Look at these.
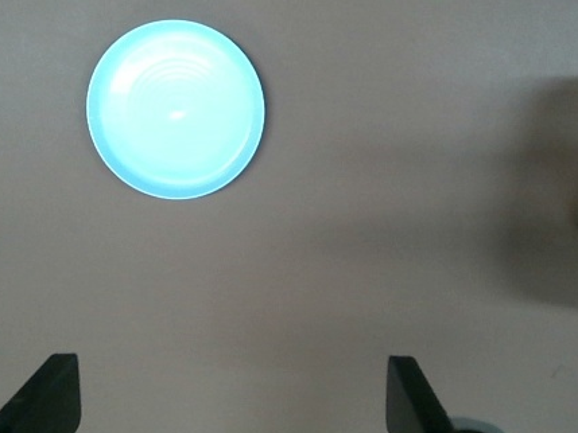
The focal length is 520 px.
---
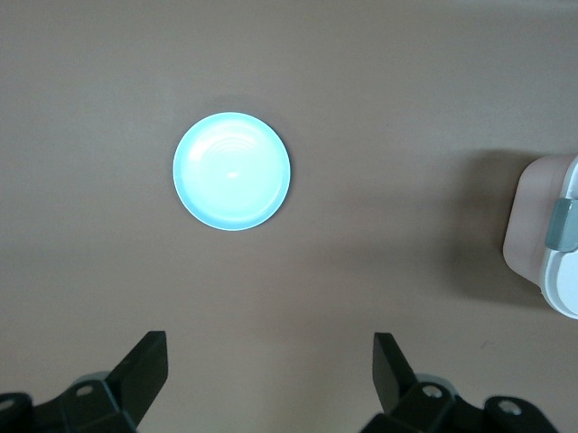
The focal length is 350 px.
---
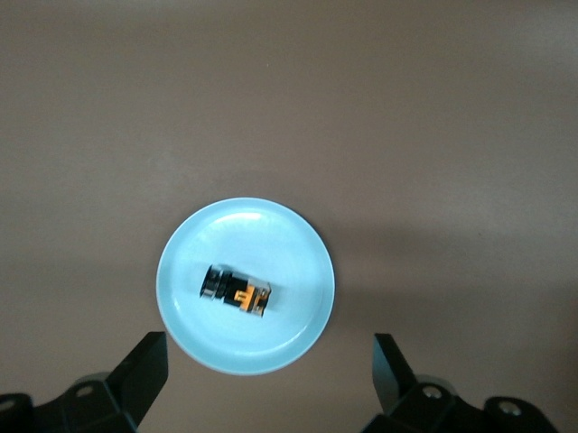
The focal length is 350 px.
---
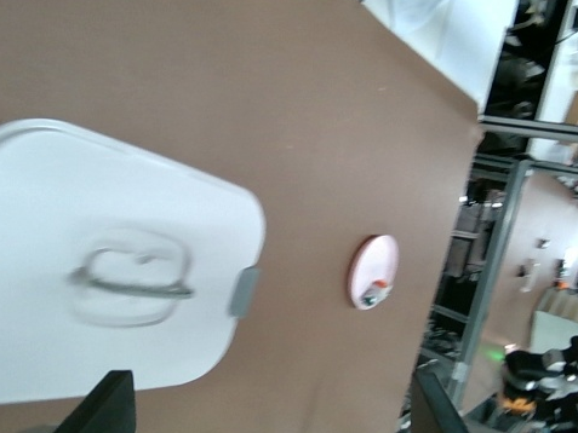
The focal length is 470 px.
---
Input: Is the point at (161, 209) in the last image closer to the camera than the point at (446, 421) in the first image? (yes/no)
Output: no
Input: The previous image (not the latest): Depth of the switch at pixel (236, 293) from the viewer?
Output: 345 millimeters
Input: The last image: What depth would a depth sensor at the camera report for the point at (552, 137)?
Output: 1291 millimeters
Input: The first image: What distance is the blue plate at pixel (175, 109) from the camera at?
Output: 546 millimeters
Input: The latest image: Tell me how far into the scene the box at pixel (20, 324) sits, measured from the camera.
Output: 381 millimeters
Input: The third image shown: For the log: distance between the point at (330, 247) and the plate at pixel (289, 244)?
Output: 45 millimeters
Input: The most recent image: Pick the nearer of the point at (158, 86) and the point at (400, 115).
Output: the point at (158, 86)
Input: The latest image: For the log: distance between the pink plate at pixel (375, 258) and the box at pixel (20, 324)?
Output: 817 millimeters
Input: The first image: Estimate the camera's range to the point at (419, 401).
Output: 127 millimeters
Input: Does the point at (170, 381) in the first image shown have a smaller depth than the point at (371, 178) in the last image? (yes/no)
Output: yes
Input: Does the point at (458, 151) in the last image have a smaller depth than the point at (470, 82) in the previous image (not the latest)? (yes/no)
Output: no
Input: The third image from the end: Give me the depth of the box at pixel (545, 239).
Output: 438 millimeters
